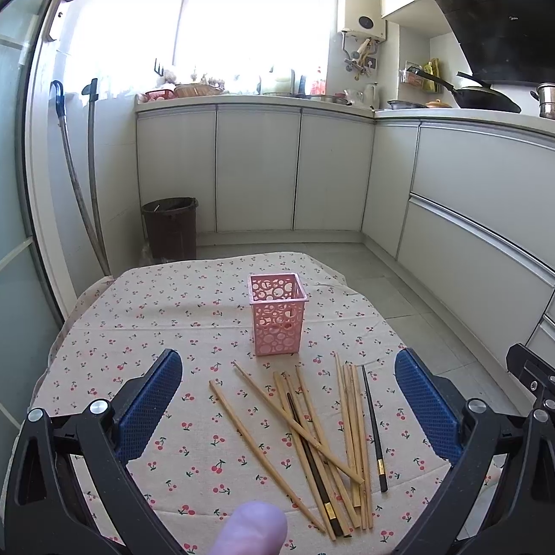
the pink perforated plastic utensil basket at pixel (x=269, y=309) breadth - 7.0 centimetres
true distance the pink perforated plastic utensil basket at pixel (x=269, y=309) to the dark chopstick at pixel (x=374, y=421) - 20.3 centimetres
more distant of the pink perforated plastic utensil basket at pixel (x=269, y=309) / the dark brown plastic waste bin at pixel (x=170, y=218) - the dark brown plastic waste bin
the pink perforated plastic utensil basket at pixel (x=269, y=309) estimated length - 12.2 centimetres
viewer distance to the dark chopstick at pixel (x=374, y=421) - 28.8 centimetres
